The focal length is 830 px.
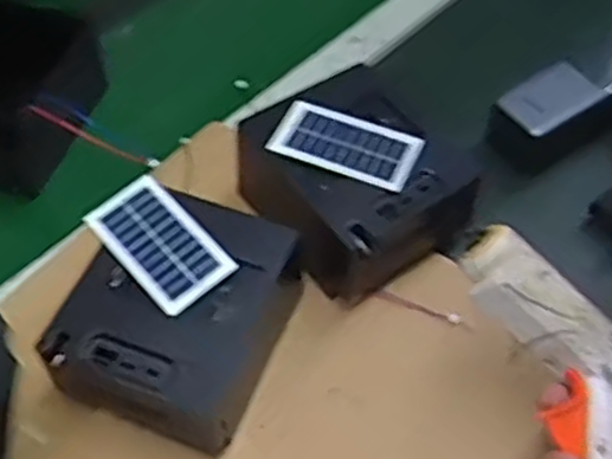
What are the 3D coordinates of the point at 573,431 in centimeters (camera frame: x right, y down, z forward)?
(14.7, 11.1, 45.5)

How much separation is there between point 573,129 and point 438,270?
145mm

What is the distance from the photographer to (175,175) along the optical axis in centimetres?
69.7

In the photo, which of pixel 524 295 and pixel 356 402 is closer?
pixel 524 295

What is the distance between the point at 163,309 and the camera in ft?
1.675

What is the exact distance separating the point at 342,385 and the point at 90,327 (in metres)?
0.168

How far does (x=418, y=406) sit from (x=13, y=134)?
15.00 inches

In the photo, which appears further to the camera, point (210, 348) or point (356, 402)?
point (356, 402)

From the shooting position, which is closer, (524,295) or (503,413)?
(524,295)

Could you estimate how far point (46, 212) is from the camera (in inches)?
27.32

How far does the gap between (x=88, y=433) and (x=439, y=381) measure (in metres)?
0.228

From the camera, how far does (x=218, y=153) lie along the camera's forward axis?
0.684 metres

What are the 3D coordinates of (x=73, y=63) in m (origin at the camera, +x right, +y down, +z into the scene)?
(-0.191, -0.137, 0.688)

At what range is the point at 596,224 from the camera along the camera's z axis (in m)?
0.608

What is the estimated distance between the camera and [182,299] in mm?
515

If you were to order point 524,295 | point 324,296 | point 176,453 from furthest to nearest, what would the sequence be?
point 324,296 → point 176,453 → point 524,295

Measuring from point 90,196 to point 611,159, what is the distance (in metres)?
0.414

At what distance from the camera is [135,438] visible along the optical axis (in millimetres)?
524

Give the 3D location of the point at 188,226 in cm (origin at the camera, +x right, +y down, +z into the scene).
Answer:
(-7.6, -0.2, 54.1)

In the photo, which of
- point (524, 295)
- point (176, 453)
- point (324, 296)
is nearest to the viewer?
point (524, 295)

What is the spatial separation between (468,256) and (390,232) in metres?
0.065

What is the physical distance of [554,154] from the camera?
622 mm

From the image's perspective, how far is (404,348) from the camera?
561mm
